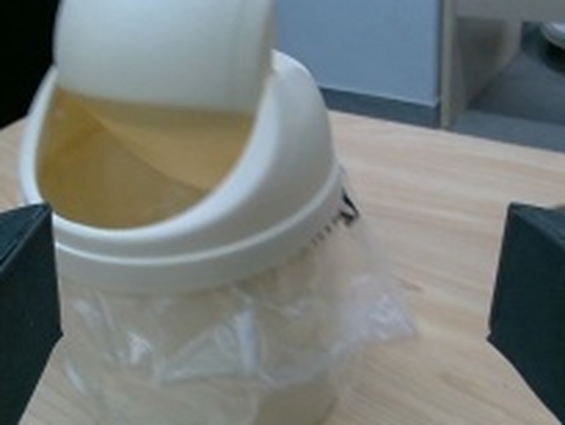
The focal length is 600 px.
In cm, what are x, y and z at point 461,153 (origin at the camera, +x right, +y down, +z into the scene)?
(14.0, -4.7, 48.9)

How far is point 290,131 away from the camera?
0.691ft

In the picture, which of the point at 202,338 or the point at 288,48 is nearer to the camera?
the point at 202,338

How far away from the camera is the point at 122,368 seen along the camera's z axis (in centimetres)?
21.3

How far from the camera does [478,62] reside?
5.736 ft

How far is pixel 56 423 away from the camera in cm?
31.3

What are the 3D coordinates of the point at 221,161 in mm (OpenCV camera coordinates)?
(-25, -21, 247)

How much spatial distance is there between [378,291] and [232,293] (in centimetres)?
9.4

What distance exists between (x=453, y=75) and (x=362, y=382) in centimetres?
144.7

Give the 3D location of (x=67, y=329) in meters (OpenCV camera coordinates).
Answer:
(-0.084, 0.046, 0.229)

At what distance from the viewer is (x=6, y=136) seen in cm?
61.4

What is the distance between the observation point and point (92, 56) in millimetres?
215

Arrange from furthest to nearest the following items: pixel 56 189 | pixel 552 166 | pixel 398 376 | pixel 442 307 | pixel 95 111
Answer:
1. pixel 552 166
2. pixel 442 307
3. pixel 398 376
4. pixel 56 189
5. pixel 95 111

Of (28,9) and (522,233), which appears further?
(28,9)

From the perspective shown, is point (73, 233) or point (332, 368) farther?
point (332, 368)

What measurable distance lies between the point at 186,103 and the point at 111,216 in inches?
4.71

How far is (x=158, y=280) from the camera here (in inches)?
8.00

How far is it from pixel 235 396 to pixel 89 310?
6.2 cm

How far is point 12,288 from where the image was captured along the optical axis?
0.076 metres

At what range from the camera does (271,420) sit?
262 millimetres

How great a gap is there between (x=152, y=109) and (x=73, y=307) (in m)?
0.081

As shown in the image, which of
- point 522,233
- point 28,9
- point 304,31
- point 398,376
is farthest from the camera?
point 304,31

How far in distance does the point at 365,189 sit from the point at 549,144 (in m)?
1.254
